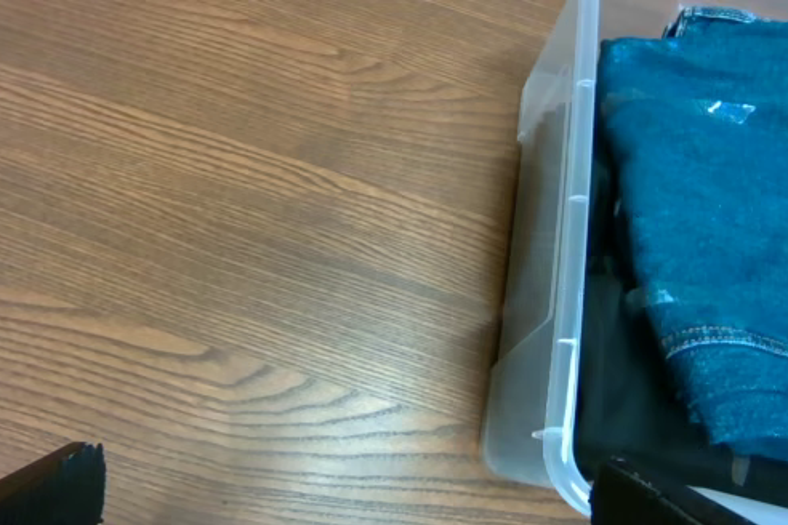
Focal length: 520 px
[request] How far are the fingers' ends from the blue jeans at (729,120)?
[a] 38.3 centimeters [b] 74.3 centimeters
[reply] [a]
